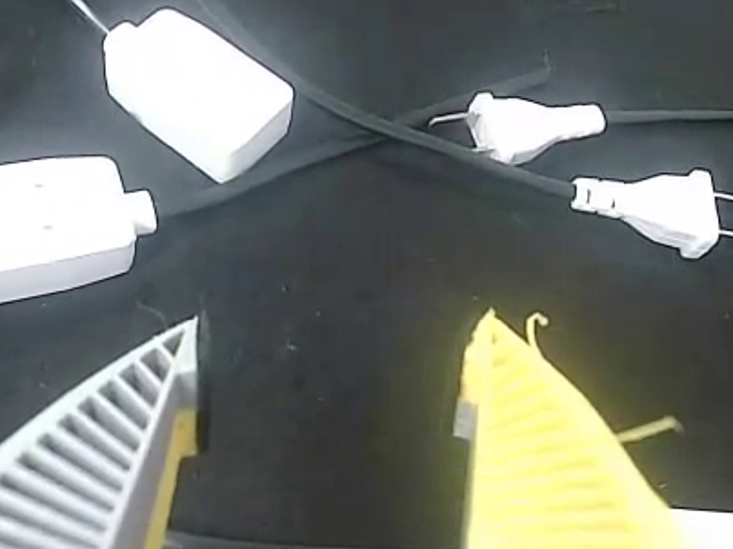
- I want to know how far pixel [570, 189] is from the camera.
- Judging by eye, pixel [570, 189] is 9.3 inches from the camera.
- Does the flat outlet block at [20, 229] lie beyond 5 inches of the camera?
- yes
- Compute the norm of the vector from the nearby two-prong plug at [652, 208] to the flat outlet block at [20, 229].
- The distance separating the nearby two-prong plug at [652, 208] and the flat outlet block at [20, 229] is roughly 6.5 inches.
